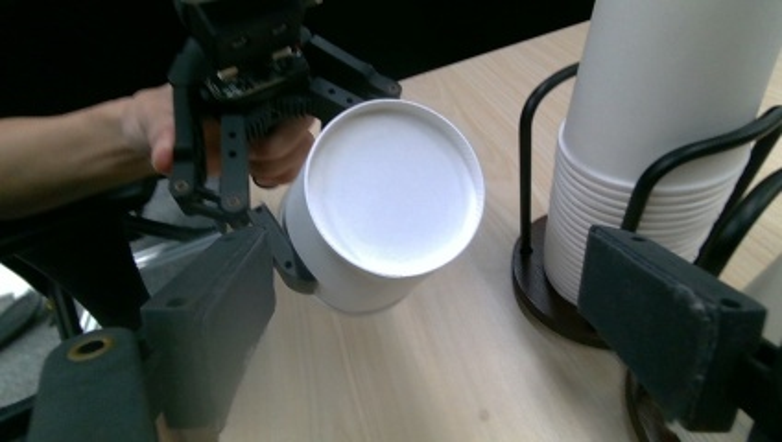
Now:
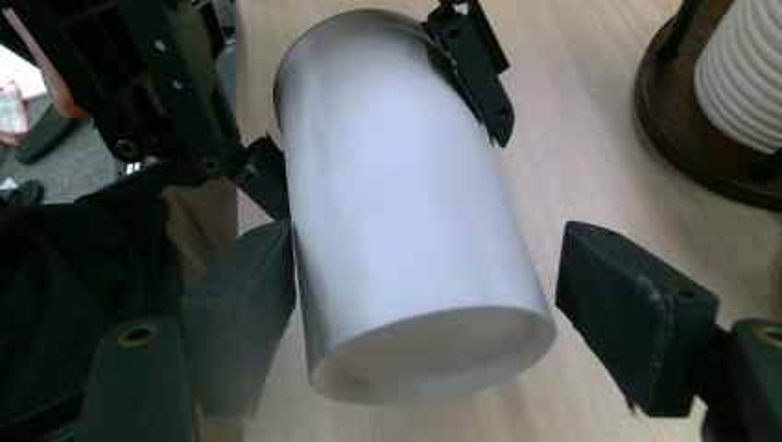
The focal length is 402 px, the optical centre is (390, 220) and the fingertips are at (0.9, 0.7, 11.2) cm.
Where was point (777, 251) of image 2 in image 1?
[620, 380]
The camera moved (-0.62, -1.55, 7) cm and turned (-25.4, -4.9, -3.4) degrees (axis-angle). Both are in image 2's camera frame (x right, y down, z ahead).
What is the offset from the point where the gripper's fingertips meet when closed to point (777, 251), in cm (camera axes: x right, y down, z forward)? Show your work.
In image 1: (620, 380)
Lens distortion: small
Corrected for the turn = (620, 380) rotated by (25.4, 4.9, 3.4) degrees = (643, 211)
Disparity in x = 643 - 777 = -134 px
Pixels from centre = 643 - 390 = 253 px
Depth = (focal length * move right - pixels from centre * move ahead) / disparity = (402 * (-0.62) - 253 * 7) / (-134) = (-249.24 - 1771) / (-134) = -2020.24 / (-134) = 15.1 cm
Right of the camera ~ 14.7 cm
Down from the camera ~ 1.2 cm
From the fingertips = (right, down, depth) - fingertips = (14.7, 1.2, 15.1) - (0.9, 0.7, 11.2) = (13.8, 0.5, 3.9) cm
Between the fingers? no
